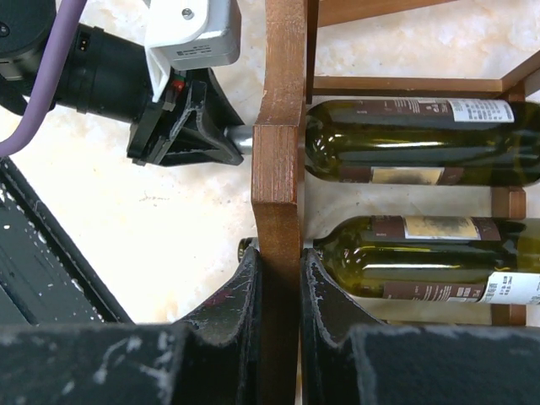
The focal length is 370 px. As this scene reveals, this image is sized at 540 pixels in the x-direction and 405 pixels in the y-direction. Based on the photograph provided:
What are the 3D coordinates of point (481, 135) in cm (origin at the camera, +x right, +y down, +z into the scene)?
(17.0, -5.4, 28.1)

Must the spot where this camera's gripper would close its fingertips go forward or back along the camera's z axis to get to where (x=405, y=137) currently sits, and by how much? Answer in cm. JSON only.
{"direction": "forward", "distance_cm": 13.6}

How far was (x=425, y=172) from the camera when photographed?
0.293 m

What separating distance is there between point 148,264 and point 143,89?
0.200 meters

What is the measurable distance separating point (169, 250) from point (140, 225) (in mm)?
40

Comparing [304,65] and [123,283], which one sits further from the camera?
[123,283]

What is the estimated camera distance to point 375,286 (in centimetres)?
29.4

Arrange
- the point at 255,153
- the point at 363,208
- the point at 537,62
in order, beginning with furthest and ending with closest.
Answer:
1. the point at 363,208
2. the point at 537,62
3. the point at 255,153

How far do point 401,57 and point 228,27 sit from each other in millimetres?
248

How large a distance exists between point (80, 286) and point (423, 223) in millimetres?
349

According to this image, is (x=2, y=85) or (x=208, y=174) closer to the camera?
(x=2, y=85)

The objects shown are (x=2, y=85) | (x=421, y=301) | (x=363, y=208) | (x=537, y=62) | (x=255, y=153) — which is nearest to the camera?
(x=255, y=153)

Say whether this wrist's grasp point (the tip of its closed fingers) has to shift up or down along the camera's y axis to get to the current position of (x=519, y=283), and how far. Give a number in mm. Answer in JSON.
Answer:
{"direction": "down", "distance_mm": 42}

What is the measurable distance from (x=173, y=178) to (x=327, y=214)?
16.6cm

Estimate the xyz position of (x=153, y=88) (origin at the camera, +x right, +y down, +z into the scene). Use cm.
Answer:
(-7.1, -7.0, 22.8)

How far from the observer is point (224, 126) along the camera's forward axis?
339 millimetres

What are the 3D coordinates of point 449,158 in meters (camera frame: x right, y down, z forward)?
(0.145, -0.036, 0.285)

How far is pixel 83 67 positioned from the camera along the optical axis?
240mm

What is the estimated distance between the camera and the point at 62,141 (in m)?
0.405

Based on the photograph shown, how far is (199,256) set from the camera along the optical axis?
15.14 inches

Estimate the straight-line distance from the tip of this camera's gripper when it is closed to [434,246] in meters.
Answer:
0.184

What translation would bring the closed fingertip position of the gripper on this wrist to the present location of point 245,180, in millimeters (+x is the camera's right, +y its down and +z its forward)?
(-32, -44, 235)

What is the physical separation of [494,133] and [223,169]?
253 mm

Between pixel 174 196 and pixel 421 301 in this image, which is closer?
pixel 421 301

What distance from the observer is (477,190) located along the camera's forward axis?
0.362m

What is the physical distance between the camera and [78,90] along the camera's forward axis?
24.5cm

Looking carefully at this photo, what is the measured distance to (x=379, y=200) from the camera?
0.370m
